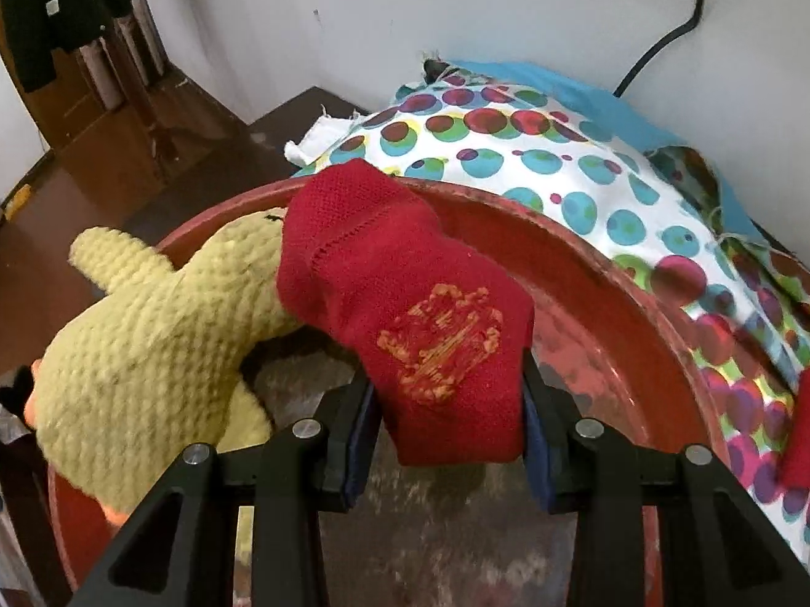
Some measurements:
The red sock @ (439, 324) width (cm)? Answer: Somewhere near 4.6 centimeters.
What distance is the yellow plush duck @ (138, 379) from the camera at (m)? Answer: The camera is 0.101 meters from the yellow plush duck @ (138, 379).
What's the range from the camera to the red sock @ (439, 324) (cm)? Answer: It's about 9.6 centimeters away.
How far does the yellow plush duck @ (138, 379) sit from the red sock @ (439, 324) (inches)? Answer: About 4.6 inches, straight-line.
